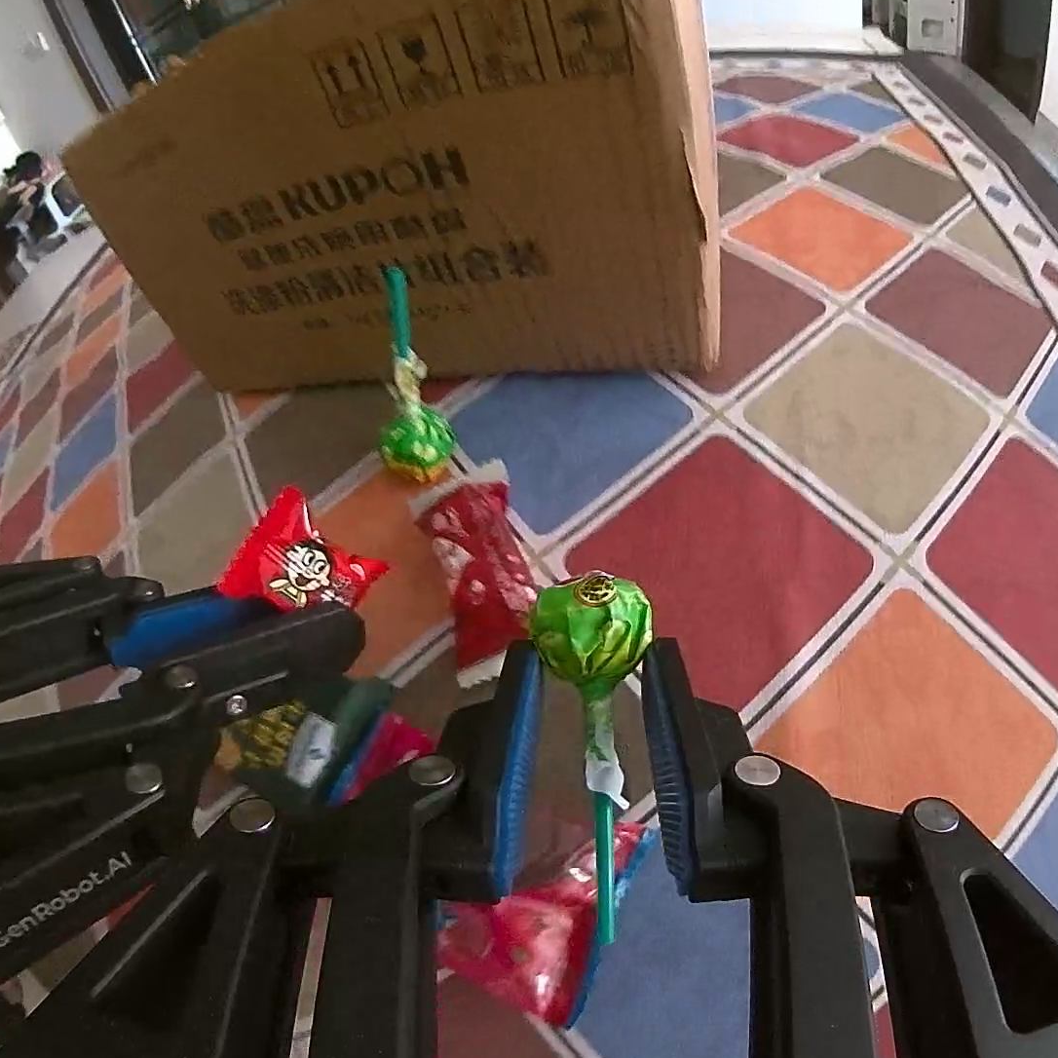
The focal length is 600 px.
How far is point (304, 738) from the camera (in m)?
0.144
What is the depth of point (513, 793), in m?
0.076
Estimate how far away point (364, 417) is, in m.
0.228
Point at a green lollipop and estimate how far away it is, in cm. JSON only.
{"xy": [590, 625], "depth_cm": 11.0}
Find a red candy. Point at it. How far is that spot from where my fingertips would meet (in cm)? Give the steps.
Where the fingertips would meet: at (596, 660), depth ~ 12.9 cm
Red candy: at (476, 547), depth ~ 16.2 cm
Forward = object depth - fingertip depth = 16.2 - 12.9 = 3.3 cm
Right of the fingertips ~ -3.2 cm
Down from the fingertips ~ -2.2 cm
Distance = sqrt(forward**2 + right**2 + down**2) = sqrt(3.3**2 + (-3.2)**2 + (-2.2)**2) = 5.1 cm
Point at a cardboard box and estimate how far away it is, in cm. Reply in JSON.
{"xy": [487, 111], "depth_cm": 12.7}
